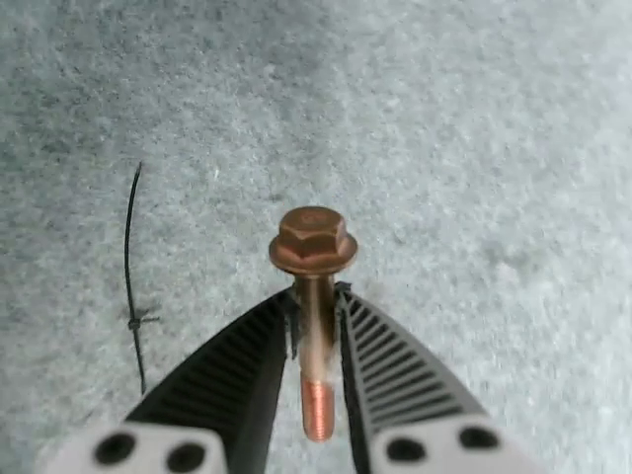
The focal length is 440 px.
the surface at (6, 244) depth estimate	19.2 centimeters
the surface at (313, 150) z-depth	23.4 centimeters
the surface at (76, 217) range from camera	20.1 centimeters
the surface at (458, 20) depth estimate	26.0 centimeters
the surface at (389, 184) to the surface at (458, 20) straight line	10.6 centimeters
